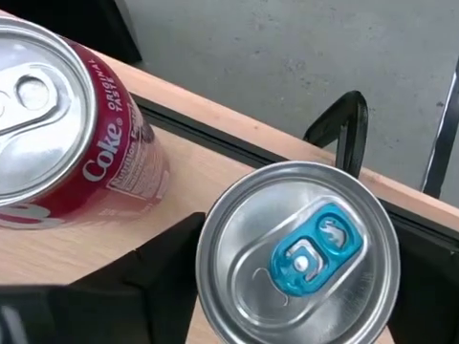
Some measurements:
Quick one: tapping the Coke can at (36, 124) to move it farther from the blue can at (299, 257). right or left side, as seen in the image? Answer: right
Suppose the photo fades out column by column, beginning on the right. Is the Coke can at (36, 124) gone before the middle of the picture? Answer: no
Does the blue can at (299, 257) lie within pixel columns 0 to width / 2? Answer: no
